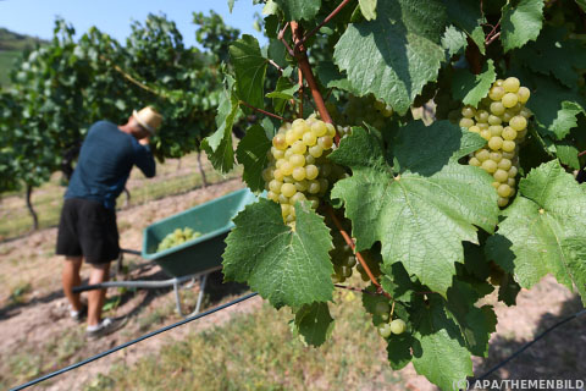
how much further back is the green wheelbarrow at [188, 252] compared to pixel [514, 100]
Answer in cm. The difference in camera distance, the green wheelbarrow at [188, 252] minus pixel [514, 100], is 197.5 cm.
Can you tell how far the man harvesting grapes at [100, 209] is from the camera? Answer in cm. The photo places the man harvesting grapes at [100, 209] at a depth of 321.0 cm.
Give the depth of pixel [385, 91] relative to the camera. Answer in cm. The camera's distance to pixel [385, 91] comes out to 89.1 cm.
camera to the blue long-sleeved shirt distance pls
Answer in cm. The estimated depth of the blue long-sleeved shirt from the camera is 312.9 cm.
